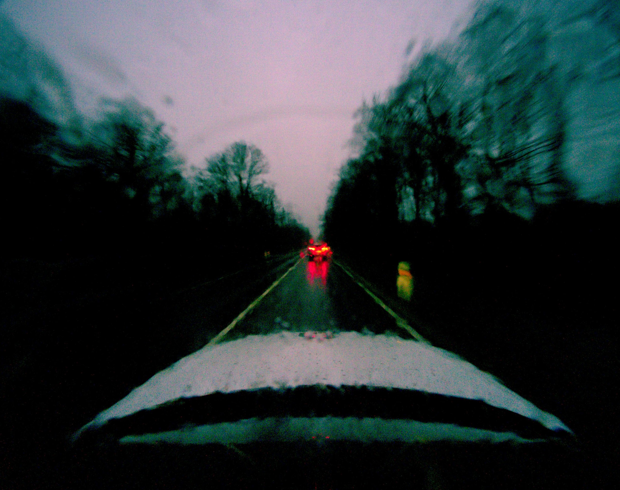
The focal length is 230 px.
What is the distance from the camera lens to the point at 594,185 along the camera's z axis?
10.8m

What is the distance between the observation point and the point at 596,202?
34.6 feet

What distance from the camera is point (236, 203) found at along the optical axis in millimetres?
32164

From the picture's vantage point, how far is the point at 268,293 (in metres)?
7.77

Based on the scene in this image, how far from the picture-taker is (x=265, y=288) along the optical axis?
8.00 meters

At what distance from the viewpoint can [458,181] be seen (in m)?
13.6

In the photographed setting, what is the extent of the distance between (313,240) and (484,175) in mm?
14473

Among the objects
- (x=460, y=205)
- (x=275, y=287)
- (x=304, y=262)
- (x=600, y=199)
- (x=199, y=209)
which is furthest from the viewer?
(x=199, y=209)

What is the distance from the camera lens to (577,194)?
11.4 metres

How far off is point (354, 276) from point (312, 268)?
11.8m

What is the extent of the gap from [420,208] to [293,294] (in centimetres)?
2075

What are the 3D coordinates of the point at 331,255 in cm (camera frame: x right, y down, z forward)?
(171, 115, 2257)

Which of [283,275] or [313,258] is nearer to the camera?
[283,275]

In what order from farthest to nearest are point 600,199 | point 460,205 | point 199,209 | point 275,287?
point 199,209 > point 460,205 > point 600,199 > point 275,287

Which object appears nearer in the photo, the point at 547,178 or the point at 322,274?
the point at 547,178

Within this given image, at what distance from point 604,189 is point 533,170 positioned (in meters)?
3.01

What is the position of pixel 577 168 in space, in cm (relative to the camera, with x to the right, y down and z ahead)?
(1174, -331, 1036)

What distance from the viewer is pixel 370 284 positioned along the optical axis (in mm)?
8735

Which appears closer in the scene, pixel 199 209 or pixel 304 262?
pixel 304 262

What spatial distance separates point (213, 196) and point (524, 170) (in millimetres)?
31531

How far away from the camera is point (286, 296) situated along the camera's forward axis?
6.94 metres

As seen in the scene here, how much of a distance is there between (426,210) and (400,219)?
3658mm

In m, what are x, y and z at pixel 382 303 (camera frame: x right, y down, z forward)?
(1.90, 1.62, 6.41)
